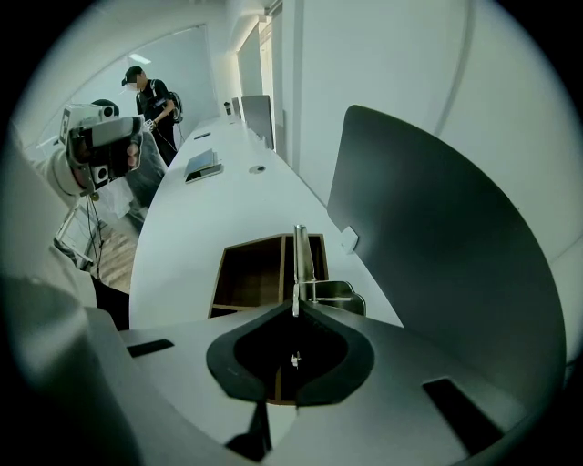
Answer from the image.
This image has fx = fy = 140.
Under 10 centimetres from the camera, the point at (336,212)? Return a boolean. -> False
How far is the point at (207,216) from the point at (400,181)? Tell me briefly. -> 45.6 centimetres
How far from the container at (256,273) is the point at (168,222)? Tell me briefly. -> Best guess: 36.9 centimetres.
